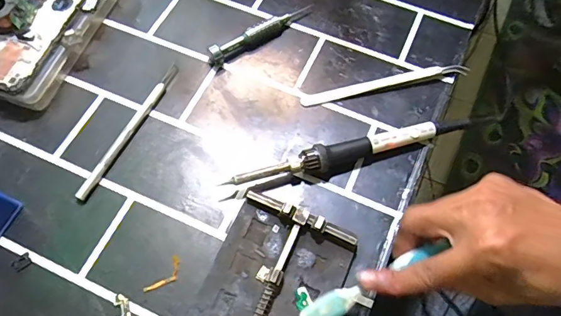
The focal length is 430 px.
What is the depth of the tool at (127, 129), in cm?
35.9
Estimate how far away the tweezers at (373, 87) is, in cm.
38.3
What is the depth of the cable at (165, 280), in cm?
30.7
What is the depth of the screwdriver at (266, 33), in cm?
40.3
